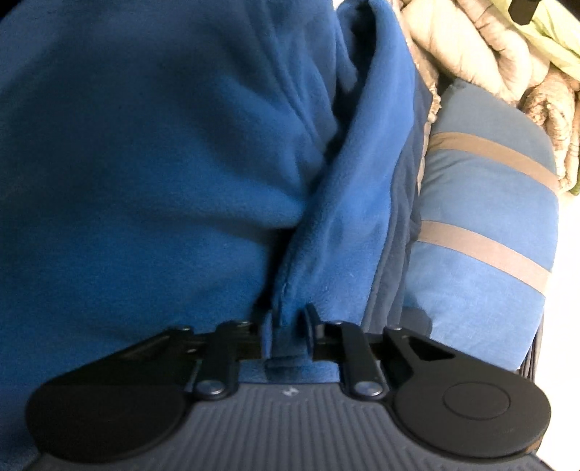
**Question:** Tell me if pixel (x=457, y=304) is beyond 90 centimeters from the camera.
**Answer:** no

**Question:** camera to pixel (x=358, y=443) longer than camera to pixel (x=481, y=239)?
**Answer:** no

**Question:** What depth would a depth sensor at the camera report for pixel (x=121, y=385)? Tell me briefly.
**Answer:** The depth is 5.2 centimeters.

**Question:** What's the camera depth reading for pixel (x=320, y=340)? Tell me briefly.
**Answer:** Somewhere near 9.2 centimeters.

